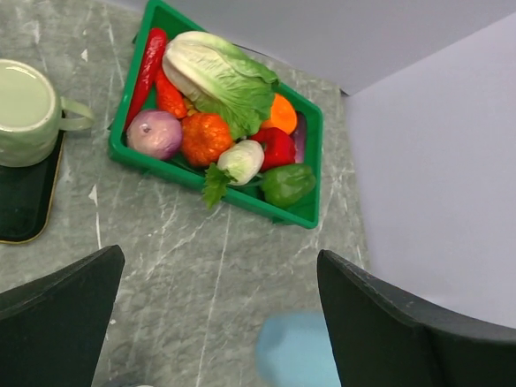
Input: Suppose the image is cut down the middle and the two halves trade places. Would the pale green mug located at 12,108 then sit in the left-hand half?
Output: no
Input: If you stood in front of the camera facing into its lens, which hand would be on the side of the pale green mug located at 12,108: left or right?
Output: right
